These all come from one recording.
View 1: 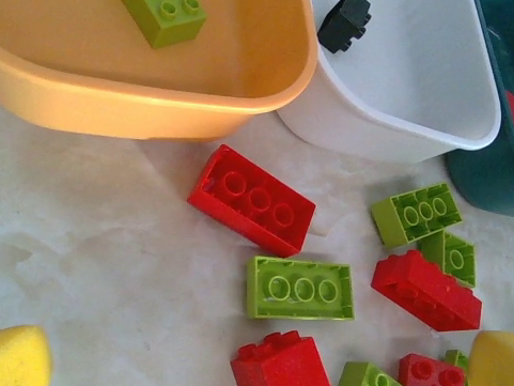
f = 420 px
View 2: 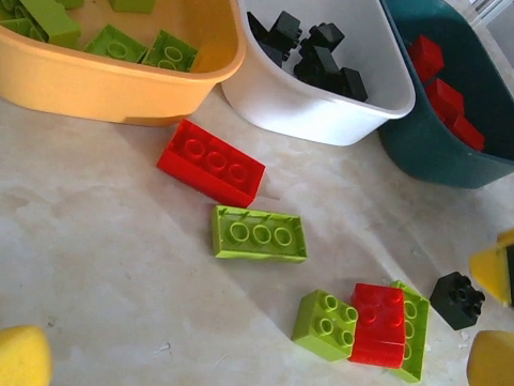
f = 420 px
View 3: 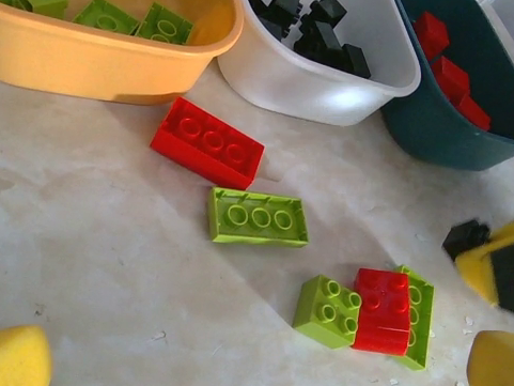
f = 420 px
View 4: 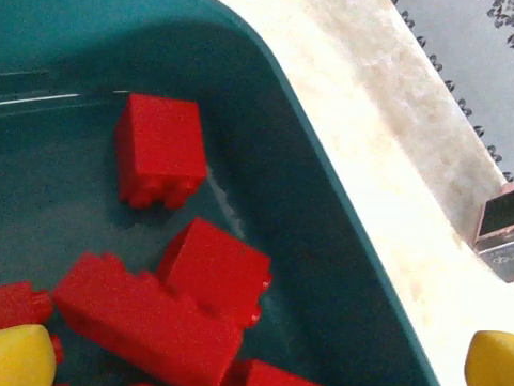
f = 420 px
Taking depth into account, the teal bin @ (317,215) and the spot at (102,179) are 9.8 centimetres apart.
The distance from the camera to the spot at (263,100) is 19.0 centimetres.
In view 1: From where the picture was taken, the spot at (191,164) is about 23.5 centimetres away.
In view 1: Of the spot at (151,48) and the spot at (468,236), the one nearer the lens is the spot at (151,48).
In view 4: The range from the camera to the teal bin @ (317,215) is 18.3 centimetres.
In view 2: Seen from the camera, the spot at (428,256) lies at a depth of 36.0 centimetres.
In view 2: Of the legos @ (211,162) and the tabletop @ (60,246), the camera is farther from the legos.
